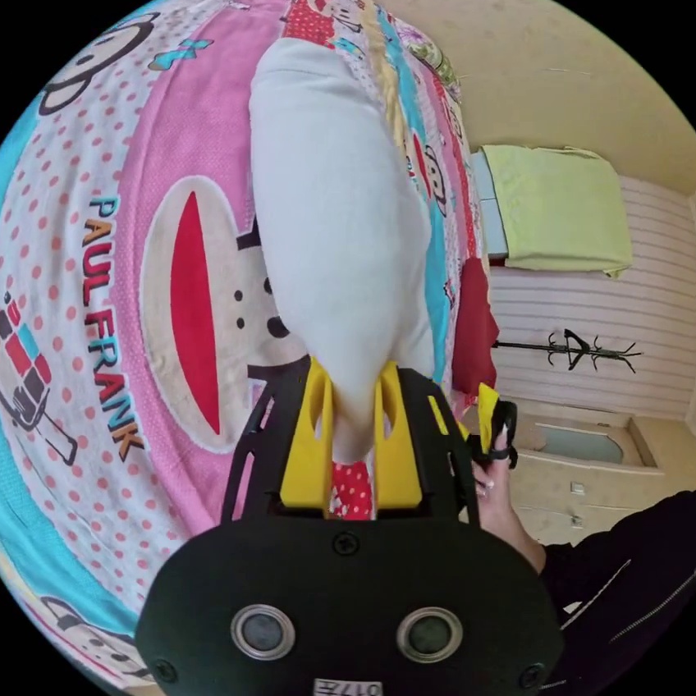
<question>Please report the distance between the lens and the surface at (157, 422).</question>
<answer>Estimated at 11.8 centimetres.</answer>
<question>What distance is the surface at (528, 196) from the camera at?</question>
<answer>Somewhere near 119.0 centimetres.</answer>
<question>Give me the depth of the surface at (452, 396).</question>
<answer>The depth is 57.7 centimetres.</answer>
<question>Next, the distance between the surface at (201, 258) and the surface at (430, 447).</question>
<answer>17.5 centimetres or so.</answer>
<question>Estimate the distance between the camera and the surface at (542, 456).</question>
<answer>Roughly 120.0 centimetres.</answer>
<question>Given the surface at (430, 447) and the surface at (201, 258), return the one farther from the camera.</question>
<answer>The surface at (201, 258) is the farther one.</answer>
